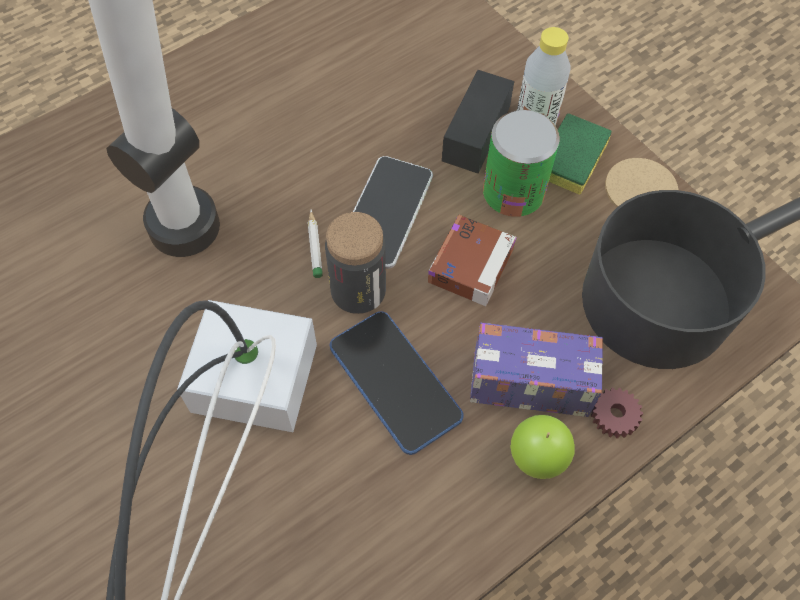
(1) In three-dimensional space, how far apart are the box at pixel (537, 369) and the pencil at pixel (314, 246)?
Solution: 29.8 centimeters.
(2) distance from camera to the bottle at pixel (546, 75)?
Solution: 96.6 centimeters.
(3) From the camera, how far is the box at pixel (537, 369)?
Solution: 84.1 centimeters.
(4) From the viewpoint of this shot, is the pencil at pixel (314, 246) under 70 centimeters away? Yes or no?
Solution: No.
